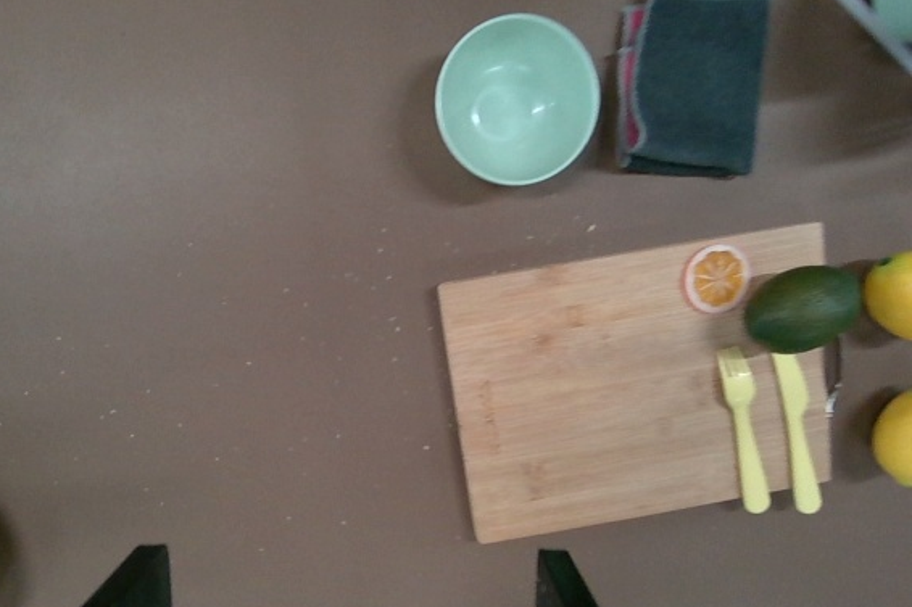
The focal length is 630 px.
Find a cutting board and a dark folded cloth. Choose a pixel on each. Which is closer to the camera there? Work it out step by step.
Cutting board: pixel (606, 385), depth ≈ 53.5 cm
Dark folded cloth: pixel (698, 78), depth ≈ 48.4 cm
Depths: 48.4 < 53.5
Closer to the camera: dark folded cloth
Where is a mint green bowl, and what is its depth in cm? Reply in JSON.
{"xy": [518, 99], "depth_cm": 48.9}
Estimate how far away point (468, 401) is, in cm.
53.4
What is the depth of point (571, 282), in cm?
51.8
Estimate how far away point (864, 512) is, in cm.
58.2
